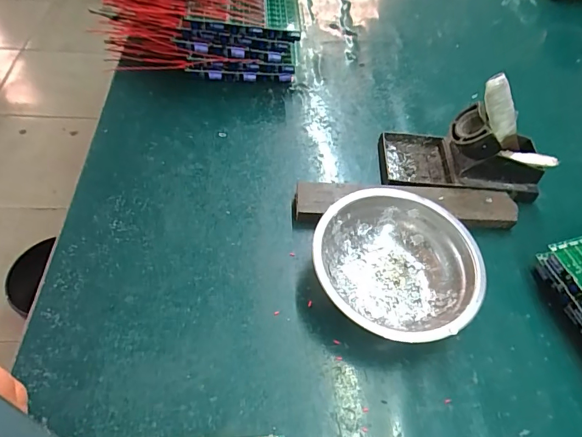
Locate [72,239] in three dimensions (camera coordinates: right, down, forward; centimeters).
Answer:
(-18.0, 1.7, 33.6)

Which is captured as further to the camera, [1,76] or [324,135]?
[1,76]

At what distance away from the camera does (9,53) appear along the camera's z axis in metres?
1.524

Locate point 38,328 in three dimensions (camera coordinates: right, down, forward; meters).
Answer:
(-0.180, 0.078, 0.291)

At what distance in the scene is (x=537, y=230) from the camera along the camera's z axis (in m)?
0.385

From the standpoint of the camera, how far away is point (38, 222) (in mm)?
1129

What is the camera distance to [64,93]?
1354 mm

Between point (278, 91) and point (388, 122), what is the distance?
0.425 ft

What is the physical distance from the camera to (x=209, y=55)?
443 mm

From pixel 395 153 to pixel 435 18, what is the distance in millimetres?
317

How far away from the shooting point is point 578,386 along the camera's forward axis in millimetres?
301

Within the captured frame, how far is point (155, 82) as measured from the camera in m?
0.457

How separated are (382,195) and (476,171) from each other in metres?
0.106

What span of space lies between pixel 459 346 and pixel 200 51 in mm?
381

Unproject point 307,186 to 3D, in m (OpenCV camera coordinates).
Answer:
(0.015, -0.029, 0.372)

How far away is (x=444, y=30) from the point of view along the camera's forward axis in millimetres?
591

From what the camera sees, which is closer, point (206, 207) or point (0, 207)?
point (206, 207)

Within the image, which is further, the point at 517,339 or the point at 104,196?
the point at 104,196

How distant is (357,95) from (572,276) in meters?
0.286

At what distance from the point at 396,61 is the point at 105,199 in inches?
15.28

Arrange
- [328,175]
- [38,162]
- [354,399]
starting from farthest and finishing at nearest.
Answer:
[38,162], [328,175], [354,399]

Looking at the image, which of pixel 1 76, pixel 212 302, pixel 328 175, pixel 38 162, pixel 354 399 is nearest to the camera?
pixel 354 399

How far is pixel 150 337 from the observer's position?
11.68 inches
